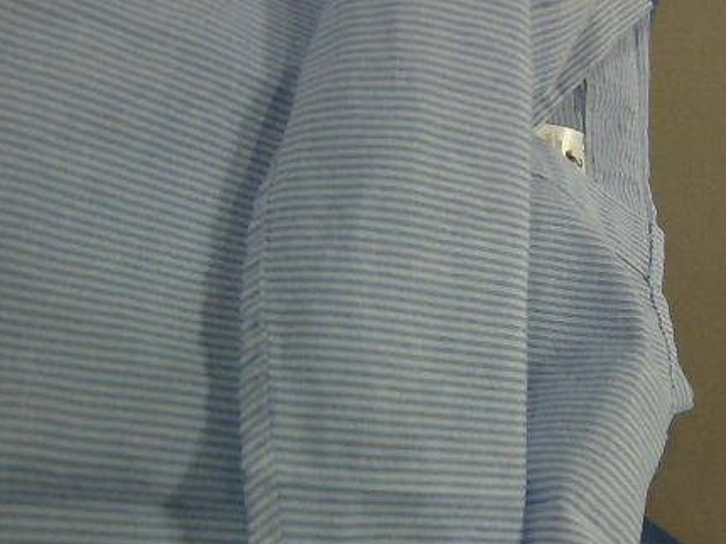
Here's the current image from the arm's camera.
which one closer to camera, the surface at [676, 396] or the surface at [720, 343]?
The surface at [676, 396]
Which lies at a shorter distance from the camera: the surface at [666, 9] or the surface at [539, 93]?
The surface at [539, 93]
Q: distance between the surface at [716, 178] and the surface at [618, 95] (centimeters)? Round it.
Approximately 6cm
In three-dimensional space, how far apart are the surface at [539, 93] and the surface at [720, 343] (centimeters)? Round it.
Approximately 12cm
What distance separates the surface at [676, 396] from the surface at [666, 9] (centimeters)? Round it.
Approximately 18cm
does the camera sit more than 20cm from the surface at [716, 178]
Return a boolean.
True
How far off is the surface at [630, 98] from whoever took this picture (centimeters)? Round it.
Approximately 31cm
